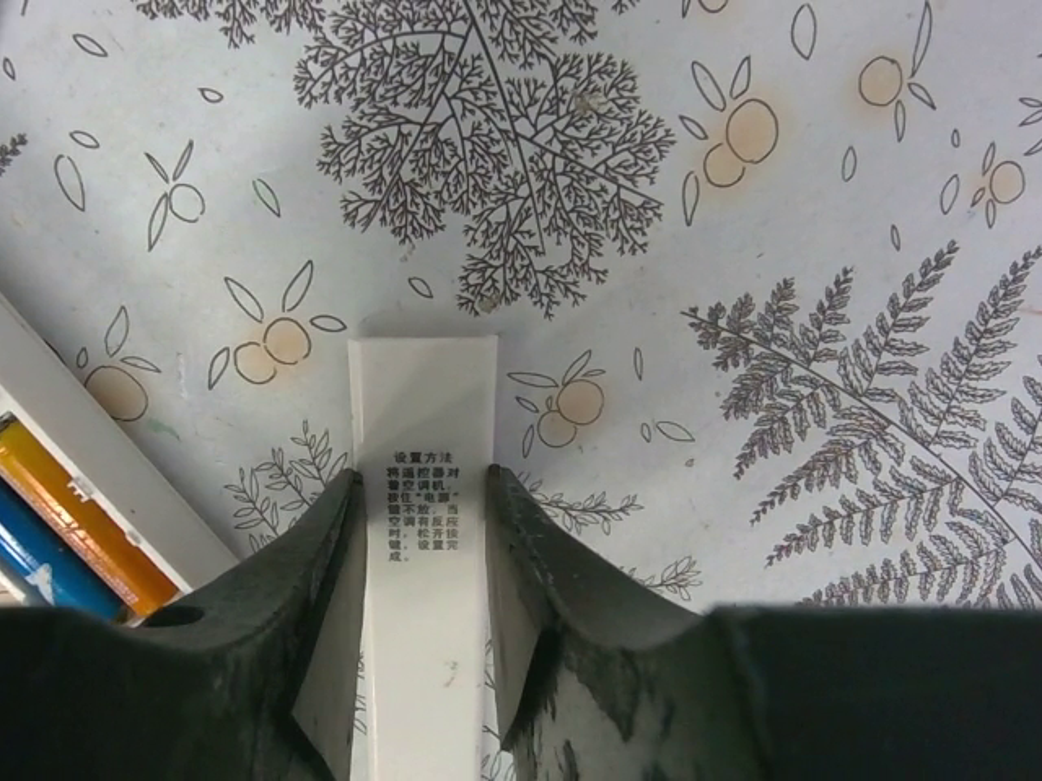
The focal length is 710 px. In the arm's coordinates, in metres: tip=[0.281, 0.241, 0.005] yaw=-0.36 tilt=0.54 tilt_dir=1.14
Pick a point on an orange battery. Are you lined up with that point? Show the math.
Orange battery: at (18, 456)
Where the gripper would land: (426, 482)
Offset right in the image ≈ -0.071 m
Offset up in the image ≈ 0.018 m
Image right, in the arm's axes = (cos(yaw), sin(yaw)) = (cos(-0.36), sin(-0.36)) = (0.936, -0.352)
Image up, in the arm's axes = (-sin(yaw), cos(yaw)) = (0.352, 0.936)
Move = offset right · image right + offset up · image up = -0.071 · (0.936, -0.352) + 0.018 · (0.352, 0.936) = (-0.060, 0.042) m
New position = tip + move = (0.281, 0.241) + (-0.060, 0.042) = (0.221, 0.283) m
Distance to move = √((-0.060)² + 0.042²) = 0.073 m
Lined up (within 0.02 m)? 0.073 ≥ 0.02, so no
